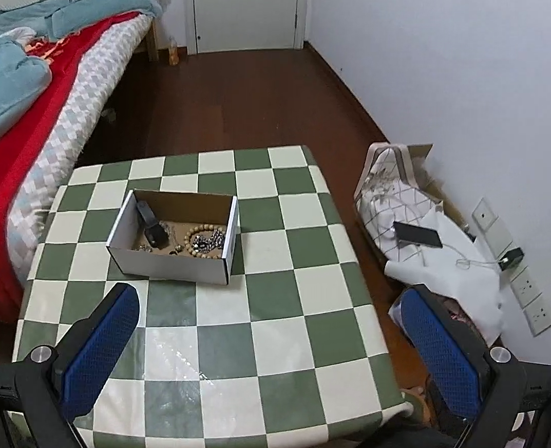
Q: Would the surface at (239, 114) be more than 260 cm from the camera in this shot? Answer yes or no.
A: no
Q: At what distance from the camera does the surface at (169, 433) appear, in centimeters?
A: It's roughly 31.2 cm from the lens.
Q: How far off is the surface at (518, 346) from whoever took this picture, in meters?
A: 0.652 m or so.
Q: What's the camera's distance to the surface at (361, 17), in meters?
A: Close to 1.302 m.
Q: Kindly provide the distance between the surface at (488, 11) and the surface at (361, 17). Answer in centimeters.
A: The distance is about 87.4 cm.
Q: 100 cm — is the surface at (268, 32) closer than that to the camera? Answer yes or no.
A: no
